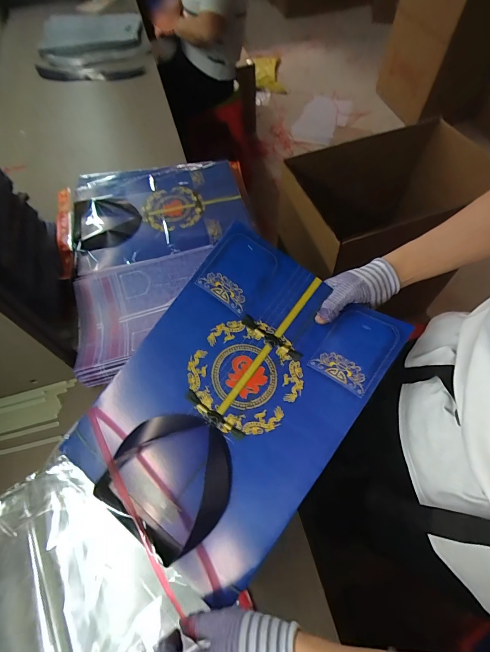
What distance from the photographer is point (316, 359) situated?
418 mm

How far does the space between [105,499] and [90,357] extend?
0.266 metres

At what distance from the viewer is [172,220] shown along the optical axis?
76.8 centimetres

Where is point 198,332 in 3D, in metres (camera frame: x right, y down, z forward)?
(-0.064, 0.009, 0.438)

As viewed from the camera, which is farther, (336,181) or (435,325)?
(336,181)

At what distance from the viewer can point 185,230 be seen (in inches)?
29.10

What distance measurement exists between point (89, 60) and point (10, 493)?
1.862 meters

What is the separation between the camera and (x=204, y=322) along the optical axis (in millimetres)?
439

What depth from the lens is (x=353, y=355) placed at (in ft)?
1.317

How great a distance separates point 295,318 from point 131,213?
1.755ft

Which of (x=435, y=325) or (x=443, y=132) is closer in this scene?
(x=435, y=325)

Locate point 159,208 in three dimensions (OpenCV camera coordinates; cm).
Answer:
(-21.1, -29.0, 79.4)

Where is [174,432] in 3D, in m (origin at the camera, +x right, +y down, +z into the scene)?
(-0.089, 0.134, 0.406)

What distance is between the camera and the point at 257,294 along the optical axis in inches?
17.36

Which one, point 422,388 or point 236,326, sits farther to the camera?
point 236,326

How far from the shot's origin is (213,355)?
43.6 centimetres

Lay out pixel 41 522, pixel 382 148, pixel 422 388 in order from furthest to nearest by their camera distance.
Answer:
1. pixel 382 148
2. pixel 41 522
3. pixel 422 388

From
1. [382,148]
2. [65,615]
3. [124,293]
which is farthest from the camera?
[382,148]

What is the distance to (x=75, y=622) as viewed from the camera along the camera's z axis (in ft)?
1.349

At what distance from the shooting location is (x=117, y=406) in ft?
1.409

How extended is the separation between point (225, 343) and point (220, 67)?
202.9 cm

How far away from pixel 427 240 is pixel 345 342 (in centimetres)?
16.7

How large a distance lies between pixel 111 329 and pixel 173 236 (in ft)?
0.872
